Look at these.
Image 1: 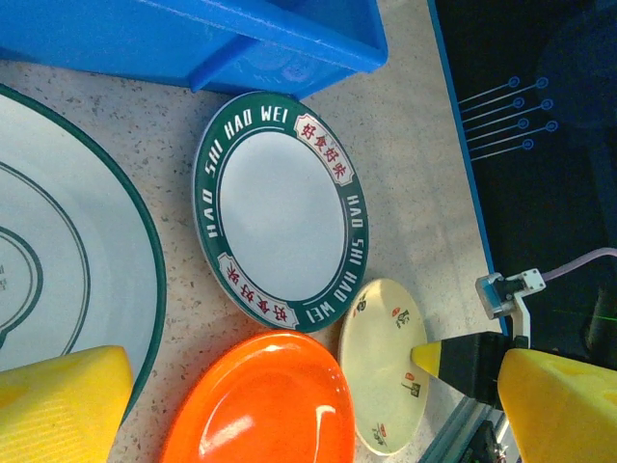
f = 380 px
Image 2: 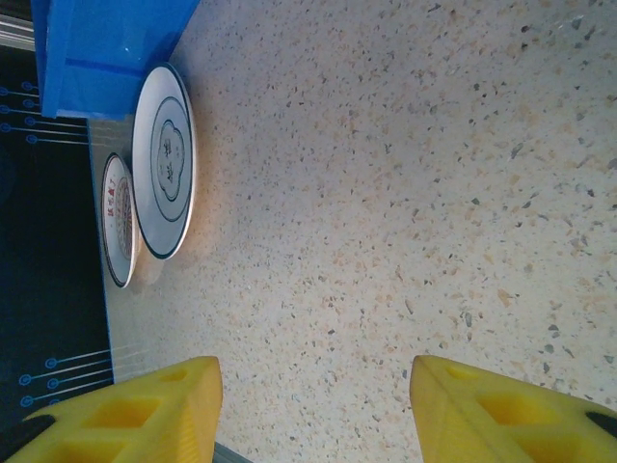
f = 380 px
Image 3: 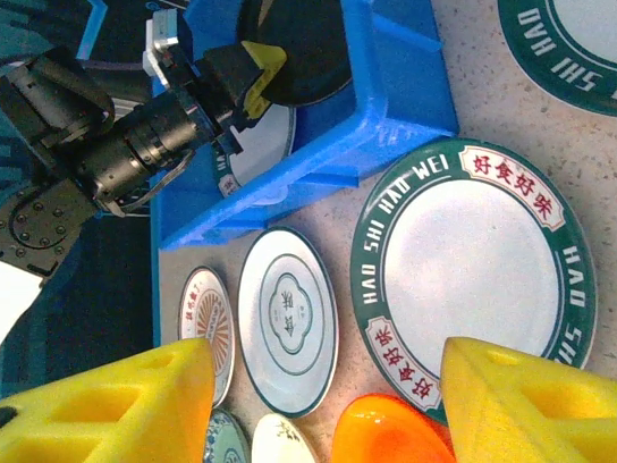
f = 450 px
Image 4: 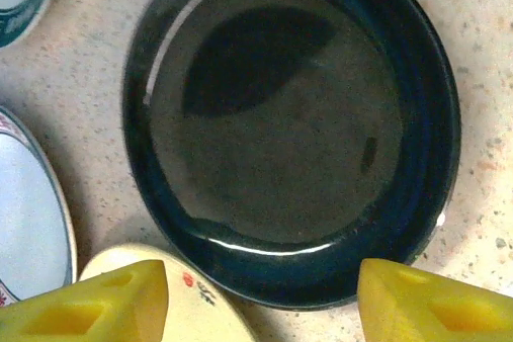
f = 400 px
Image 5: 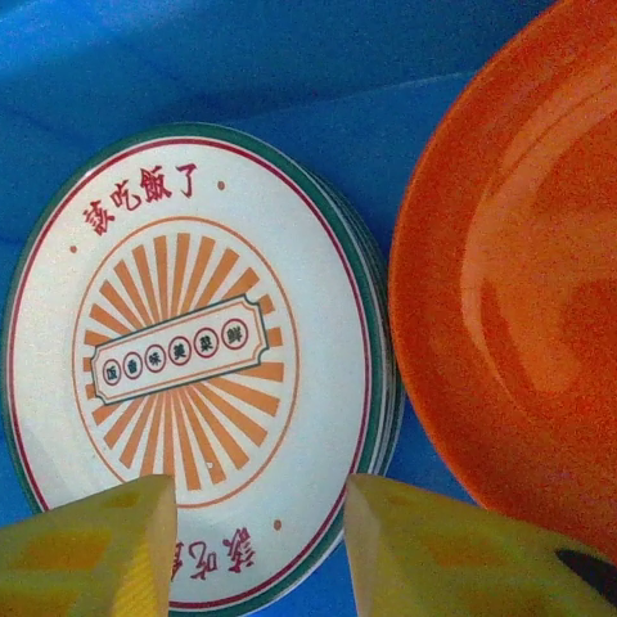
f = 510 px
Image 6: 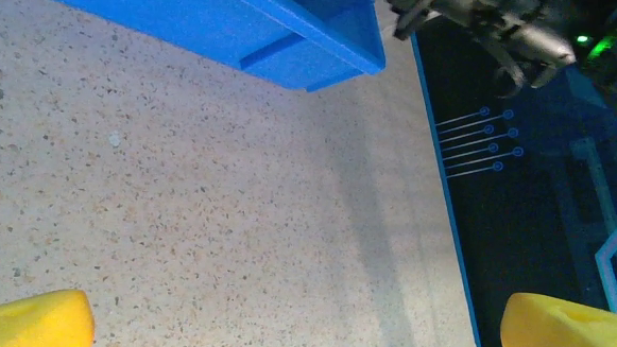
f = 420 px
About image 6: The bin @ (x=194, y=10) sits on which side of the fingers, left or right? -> I'm going with left.
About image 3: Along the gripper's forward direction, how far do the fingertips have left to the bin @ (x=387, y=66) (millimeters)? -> 192 mm in the pointing direction.
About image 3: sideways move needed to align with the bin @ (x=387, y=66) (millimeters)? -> Close to 36 mm right.
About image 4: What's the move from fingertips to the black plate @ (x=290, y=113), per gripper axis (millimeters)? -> The black plate @ (x=290, y=113) is 12 mm right, 8 mm up and 80 mm forward.
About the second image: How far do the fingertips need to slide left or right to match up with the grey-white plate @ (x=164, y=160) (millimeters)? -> For the grey-white plate @ (x=164, y=160): 147 mm left.
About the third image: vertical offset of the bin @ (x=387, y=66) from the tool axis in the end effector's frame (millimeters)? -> A correction of 26 mm up.
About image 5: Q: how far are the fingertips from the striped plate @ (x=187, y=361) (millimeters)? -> Distance is 105 mm.
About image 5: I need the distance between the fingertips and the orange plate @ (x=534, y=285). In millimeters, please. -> About 93 mm.
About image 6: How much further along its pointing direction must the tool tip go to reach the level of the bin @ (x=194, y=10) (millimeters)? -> About 206 mm.
